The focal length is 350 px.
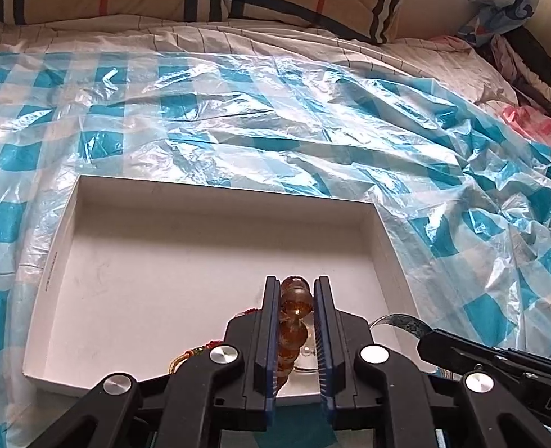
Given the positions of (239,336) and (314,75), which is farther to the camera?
(314,75)

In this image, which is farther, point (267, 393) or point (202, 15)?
point (202, 15)

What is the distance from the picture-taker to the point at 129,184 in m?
0.29

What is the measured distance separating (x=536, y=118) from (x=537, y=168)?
0.62 meters

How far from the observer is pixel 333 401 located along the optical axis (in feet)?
0.23

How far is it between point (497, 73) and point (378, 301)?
44.89 inches

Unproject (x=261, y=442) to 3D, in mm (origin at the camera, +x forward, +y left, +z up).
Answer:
(201, 11, -148)

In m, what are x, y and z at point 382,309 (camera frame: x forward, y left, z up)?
(0.304, -0.098, -0.080)

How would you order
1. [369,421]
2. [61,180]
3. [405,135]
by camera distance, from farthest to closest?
[405,135] → [61,180] → [369,421]

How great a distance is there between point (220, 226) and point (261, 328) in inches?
9.07

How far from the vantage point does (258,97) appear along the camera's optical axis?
1.760 feet

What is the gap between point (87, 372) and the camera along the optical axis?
20.1 cm

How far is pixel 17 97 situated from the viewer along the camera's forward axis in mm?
400

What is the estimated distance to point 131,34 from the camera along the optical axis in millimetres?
624

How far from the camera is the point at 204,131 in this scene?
448 millimetres

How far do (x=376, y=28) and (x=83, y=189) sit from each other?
39.18 inches

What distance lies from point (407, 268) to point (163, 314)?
229 mm

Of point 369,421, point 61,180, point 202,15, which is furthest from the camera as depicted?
point 202,15

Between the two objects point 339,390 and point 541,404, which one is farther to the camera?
point 541,404

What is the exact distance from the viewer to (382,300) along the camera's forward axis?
312mm

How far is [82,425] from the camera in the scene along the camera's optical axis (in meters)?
0.06

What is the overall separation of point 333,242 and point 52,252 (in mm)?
255

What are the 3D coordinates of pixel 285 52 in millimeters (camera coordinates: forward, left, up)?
(694, -19, 373)
